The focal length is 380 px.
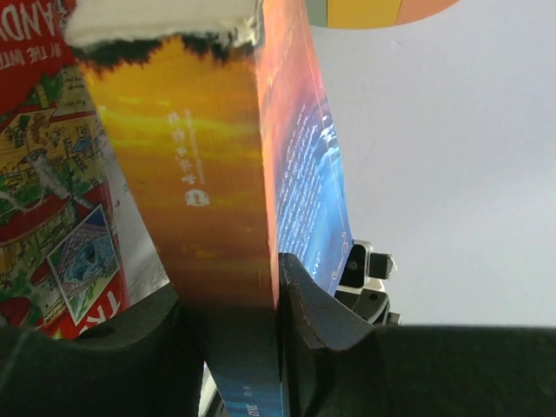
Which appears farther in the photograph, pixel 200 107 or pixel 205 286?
pixel 205 286

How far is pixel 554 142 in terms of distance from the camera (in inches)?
22.12

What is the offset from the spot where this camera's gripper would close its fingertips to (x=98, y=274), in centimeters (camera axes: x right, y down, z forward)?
(-6.8, 0.9, 1.8)

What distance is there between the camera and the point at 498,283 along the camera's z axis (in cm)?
62.3

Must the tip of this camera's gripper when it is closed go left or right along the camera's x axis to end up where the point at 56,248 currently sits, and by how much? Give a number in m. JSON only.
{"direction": "left", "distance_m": 0.070}

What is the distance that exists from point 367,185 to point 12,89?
550mm

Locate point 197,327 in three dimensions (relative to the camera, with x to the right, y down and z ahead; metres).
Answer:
(-0.021, 0.030, 0.095)

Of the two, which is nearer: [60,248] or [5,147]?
[5,147]

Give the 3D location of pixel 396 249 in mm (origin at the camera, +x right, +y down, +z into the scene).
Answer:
(196, 69, 633)

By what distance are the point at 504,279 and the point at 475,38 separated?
0.374 metres

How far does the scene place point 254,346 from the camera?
0.106 metres

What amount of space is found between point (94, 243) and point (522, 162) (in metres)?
0.614

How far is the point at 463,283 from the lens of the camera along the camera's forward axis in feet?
2.076

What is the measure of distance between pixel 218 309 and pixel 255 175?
0.147 feet

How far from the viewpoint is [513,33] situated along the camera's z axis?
540 mm

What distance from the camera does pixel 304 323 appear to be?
0.257 ft

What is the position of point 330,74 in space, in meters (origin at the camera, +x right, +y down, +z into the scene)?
(0.080, -0.205, 0.582)

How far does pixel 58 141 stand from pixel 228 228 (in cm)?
10.0

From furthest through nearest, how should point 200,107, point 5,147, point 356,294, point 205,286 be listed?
1. point 356,294
2. point 5,147
3. point 205,286
4. point 200,107

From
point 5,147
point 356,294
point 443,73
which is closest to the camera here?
point 5,147

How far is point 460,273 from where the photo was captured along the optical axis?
2.063ft

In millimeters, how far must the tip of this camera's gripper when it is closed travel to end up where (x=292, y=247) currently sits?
30

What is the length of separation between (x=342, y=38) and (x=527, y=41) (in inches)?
10.04

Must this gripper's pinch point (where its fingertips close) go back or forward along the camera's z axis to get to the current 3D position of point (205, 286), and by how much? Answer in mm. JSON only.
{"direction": "back", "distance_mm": 63}

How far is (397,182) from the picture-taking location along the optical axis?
1.995 feet

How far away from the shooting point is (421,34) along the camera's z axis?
55.6 cm

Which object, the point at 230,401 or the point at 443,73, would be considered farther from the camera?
the point at 443,73
